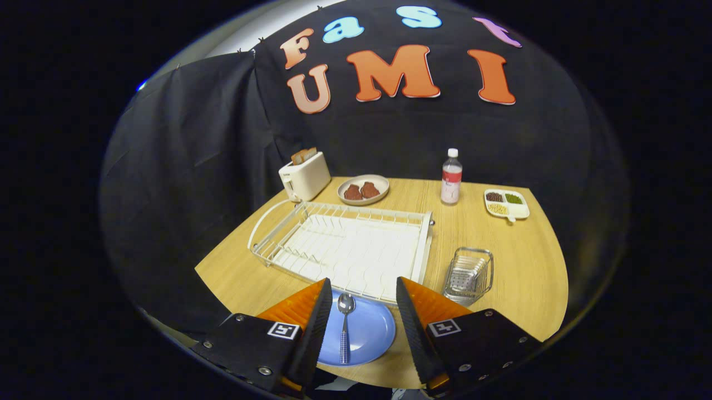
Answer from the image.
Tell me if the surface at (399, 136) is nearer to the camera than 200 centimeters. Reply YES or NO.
YES
